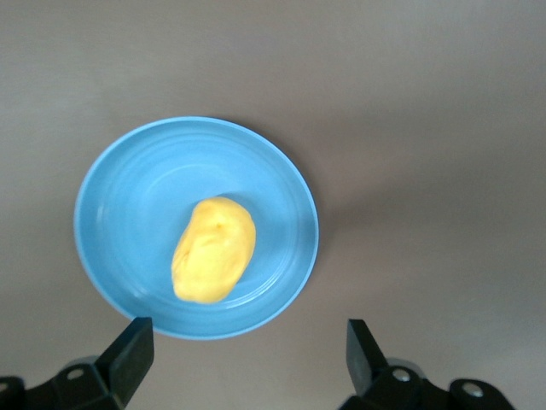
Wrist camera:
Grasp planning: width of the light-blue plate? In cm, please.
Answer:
20 cm
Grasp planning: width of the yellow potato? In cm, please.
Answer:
6 cm
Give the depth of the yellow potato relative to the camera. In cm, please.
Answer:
25 cm
